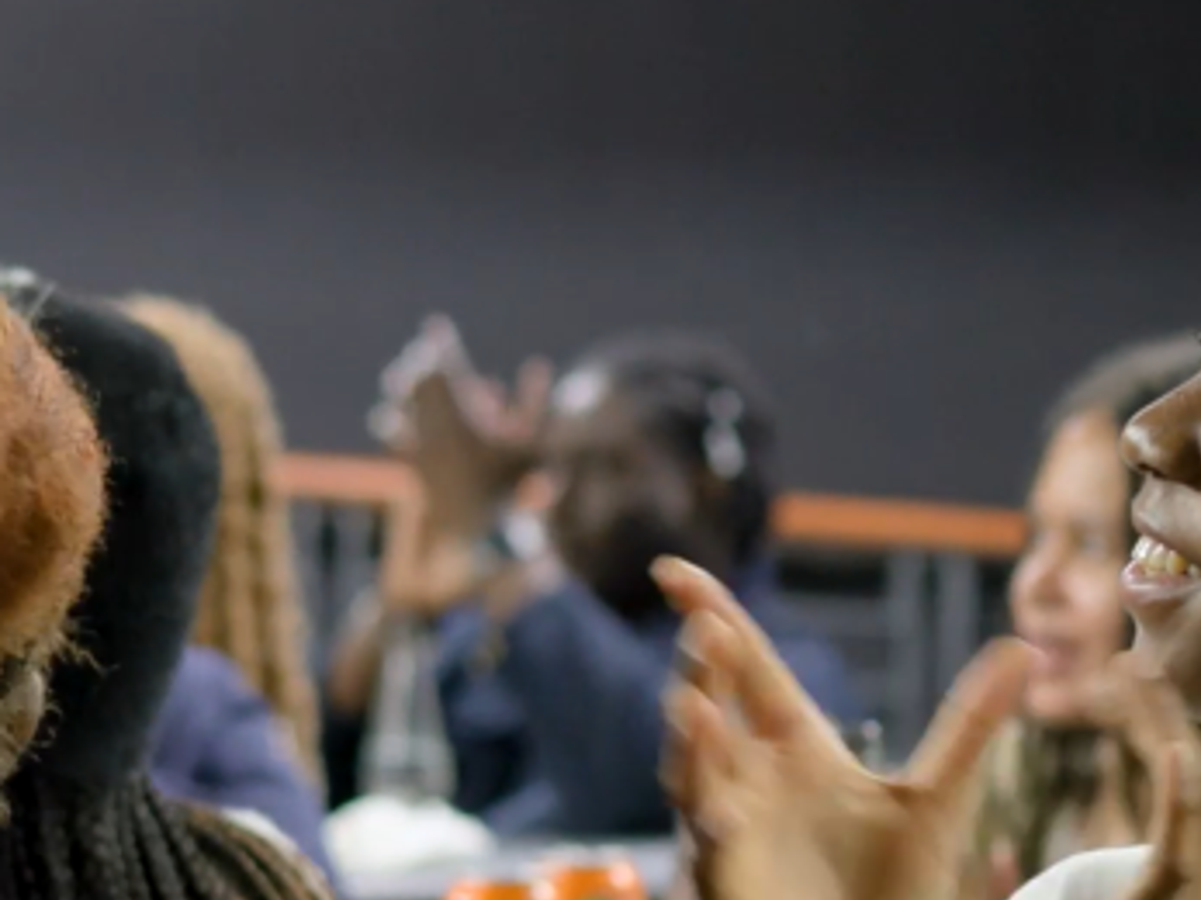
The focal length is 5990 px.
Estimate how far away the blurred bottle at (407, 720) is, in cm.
582.6
